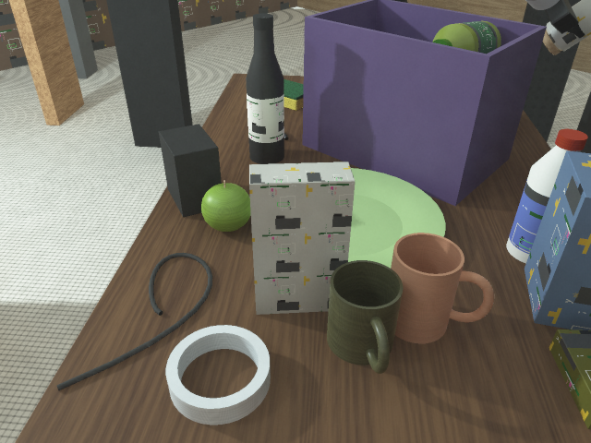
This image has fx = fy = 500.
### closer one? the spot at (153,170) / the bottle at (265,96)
the bottle at (265,96)

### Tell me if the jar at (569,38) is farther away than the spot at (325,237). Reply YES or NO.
YES

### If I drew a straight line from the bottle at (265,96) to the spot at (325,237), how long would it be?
about 352mm

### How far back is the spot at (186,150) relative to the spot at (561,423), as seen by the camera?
about 216mm

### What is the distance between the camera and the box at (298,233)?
about 492mm

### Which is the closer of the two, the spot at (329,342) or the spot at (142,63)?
the spot at (329,342)

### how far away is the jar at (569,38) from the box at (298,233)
about 869mm

